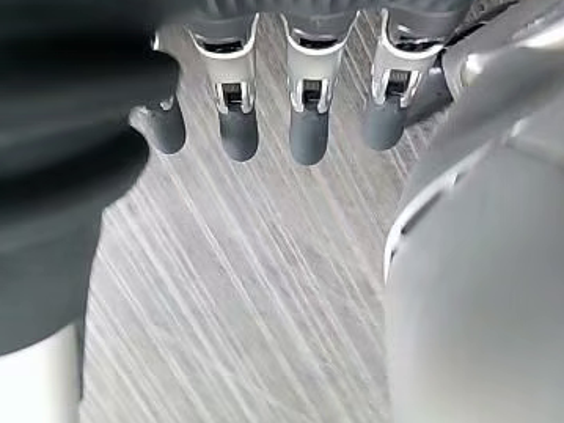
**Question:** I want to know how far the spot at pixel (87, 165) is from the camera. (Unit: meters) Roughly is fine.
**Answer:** 0.06 m.

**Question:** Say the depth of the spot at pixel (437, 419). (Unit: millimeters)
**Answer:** 102 mm.

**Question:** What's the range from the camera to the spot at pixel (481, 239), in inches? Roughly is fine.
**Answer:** 5 in.

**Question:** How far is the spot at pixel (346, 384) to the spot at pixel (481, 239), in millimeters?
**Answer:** 673 mm.

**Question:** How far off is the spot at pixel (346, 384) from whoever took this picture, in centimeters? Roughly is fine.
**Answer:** 75 cm.

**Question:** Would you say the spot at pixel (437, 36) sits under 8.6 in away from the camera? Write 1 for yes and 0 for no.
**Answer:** 1

